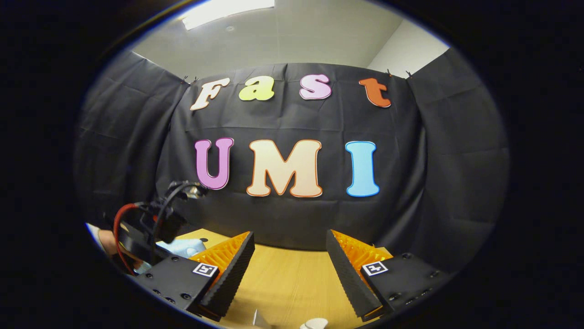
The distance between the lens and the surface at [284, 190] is 70 centimeters.
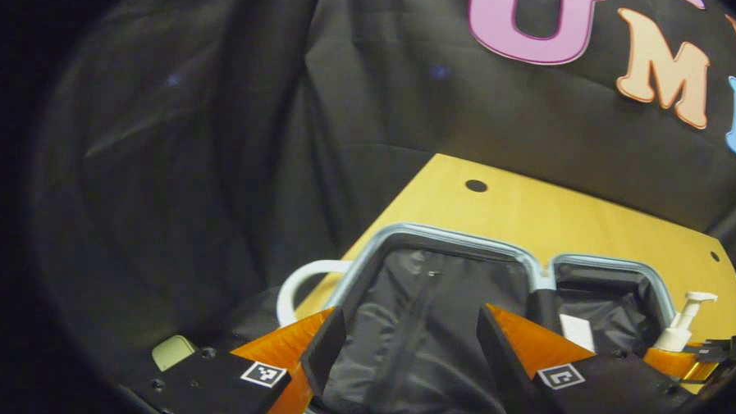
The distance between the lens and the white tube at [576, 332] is 22 centimeters.
